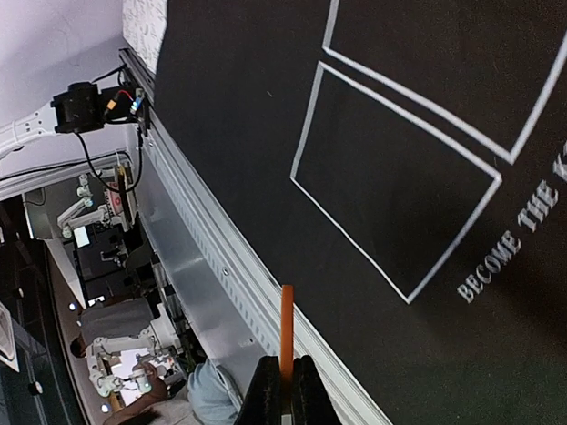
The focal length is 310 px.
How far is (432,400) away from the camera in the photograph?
0.13m

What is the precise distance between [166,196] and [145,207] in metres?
0.32

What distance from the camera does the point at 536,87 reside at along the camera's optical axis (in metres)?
0.07

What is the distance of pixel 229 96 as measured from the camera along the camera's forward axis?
0.706 feet

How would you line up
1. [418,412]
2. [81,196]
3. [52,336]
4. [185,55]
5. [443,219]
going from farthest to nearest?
[52,336] → [81,196] → [185,55] → [418,412] → [443,219]

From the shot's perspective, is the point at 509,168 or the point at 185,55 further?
the point at 185,55

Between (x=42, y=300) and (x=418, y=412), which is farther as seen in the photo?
(x=42, y=300)

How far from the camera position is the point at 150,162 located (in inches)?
20.80

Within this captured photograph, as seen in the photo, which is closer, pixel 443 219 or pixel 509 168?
pixel 509 168

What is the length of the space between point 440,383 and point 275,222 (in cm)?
14.4

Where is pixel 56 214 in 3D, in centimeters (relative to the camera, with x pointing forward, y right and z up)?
(114.6, -102.4, -1.1)

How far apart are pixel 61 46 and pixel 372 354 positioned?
0.79 m

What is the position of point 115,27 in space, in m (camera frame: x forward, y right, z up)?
(0.556, -0.389, 0.426)

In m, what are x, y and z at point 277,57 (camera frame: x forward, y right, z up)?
(0.160, -0.004, 0.087)

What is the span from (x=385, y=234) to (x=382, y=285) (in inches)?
1.09

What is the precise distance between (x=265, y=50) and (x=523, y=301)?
18.0cm

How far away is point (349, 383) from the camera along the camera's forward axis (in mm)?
193

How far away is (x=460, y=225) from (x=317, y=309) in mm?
123

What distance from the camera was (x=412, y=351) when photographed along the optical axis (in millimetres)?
138

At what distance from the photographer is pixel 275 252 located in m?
0.22

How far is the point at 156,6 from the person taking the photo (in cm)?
31.3

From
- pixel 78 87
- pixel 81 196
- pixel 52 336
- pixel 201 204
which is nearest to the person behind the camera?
pixel 201 204

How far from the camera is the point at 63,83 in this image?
564 millimetres
